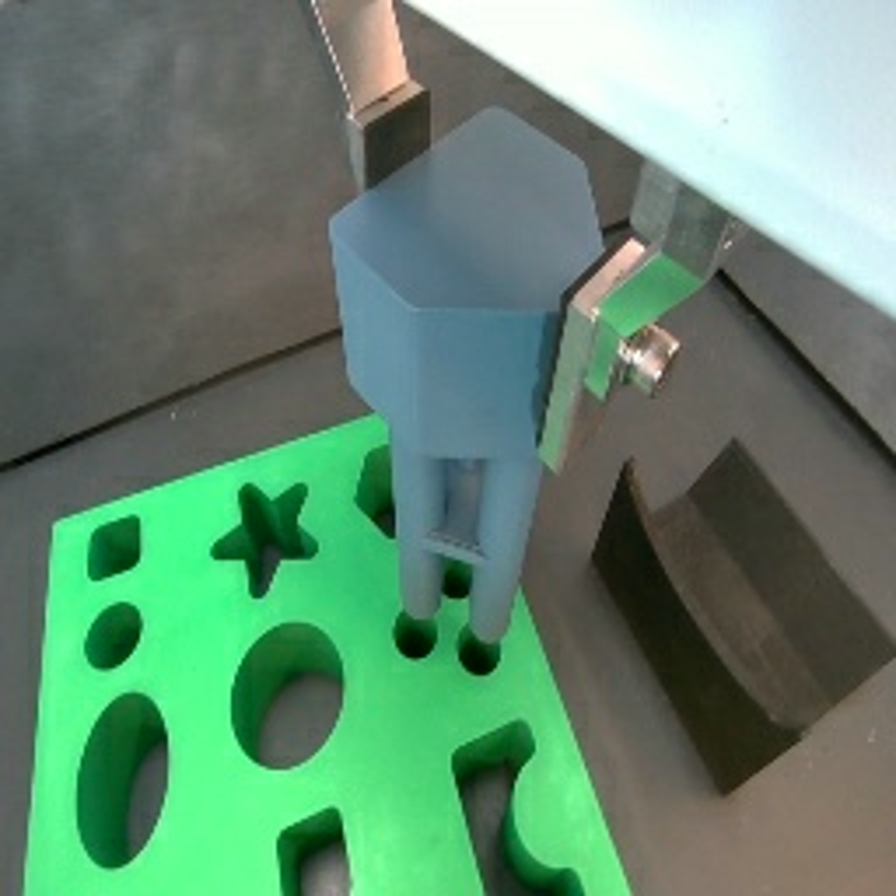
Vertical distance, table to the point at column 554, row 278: 21.8 centimeters
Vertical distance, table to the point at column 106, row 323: 4.2 centimeters
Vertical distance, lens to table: 30.4 centimeters
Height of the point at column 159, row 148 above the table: 10.1 centimeters
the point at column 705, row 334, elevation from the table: 0.0 centimeters
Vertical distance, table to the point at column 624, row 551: 3.5 centimeters
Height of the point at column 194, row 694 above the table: 4.9 centimeters
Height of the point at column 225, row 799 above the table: 4.9 centimeters
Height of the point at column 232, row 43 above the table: 13.2 centimeters
